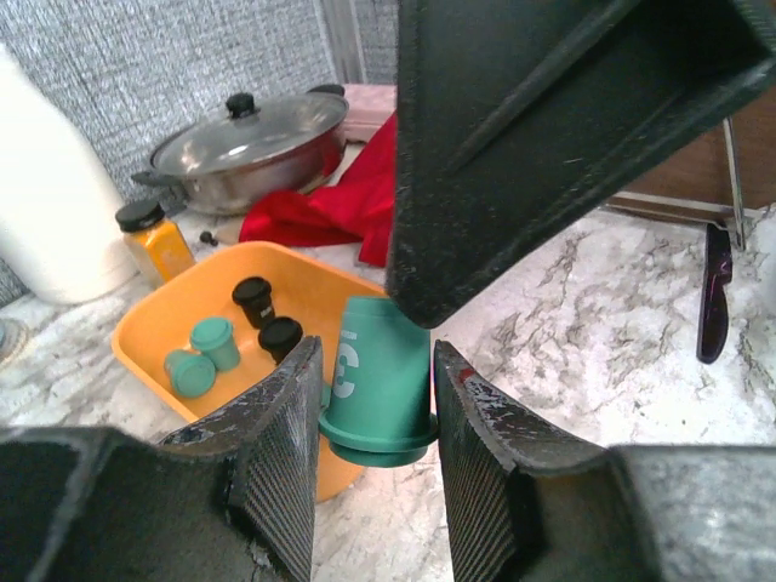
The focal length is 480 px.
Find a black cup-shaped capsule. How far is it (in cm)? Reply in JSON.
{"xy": [251, 294], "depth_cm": 42.3}
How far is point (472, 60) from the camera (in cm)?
8.7
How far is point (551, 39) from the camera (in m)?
0.08
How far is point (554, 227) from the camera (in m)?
0.09
